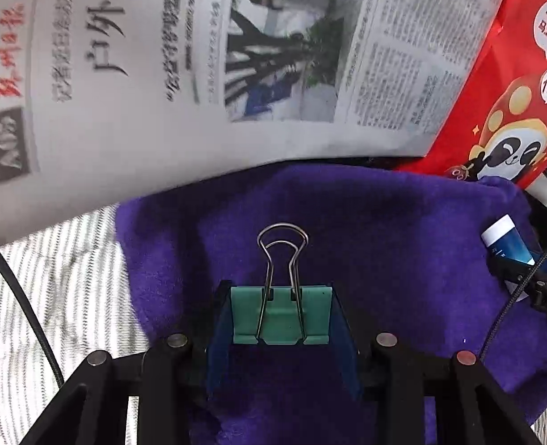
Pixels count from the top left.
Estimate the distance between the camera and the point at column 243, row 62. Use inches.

4.0

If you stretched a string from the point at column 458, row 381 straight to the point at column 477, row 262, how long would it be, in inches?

7.3

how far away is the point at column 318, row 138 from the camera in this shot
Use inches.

5.6

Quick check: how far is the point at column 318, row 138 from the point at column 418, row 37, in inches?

3.3

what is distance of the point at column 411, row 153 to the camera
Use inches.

6.9

